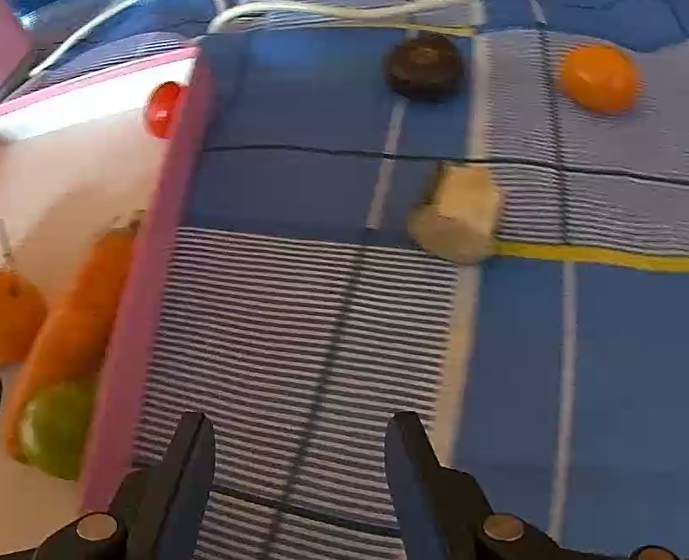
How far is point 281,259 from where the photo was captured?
20.6 cm

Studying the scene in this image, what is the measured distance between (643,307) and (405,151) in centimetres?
12.1

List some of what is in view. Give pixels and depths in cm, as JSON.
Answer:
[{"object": "pink-rimmed white tray", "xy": [172, 197], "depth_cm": 21.3}, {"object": "green fruit", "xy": [55, 427], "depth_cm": 14.2}, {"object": "pale cut chunk", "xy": [456, 213], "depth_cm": 17.4}, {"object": "dark round fruit", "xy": [424, 64], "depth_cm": 24.0}]

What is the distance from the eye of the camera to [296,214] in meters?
0.220

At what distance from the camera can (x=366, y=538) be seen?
13.7cm

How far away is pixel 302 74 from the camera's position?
27.3 centimetres

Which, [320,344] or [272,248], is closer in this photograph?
[320,344]

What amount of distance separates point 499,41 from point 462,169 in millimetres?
130

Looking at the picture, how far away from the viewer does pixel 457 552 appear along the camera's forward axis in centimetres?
7.3

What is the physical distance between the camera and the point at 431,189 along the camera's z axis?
180 millimetres

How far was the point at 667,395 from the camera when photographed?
0.146m

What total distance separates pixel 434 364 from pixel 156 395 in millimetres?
96

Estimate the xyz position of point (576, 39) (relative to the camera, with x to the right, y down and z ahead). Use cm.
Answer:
(13.1, -13.2, 25.4)

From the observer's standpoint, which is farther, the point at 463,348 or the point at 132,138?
the point at 132,138

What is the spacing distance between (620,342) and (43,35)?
535mm

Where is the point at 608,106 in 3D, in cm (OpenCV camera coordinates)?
(12.5, -8.0, 21.9)

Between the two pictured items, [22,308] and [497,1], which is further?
[497,1]

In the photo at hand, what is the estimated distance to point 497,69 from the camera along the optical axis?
0.256m
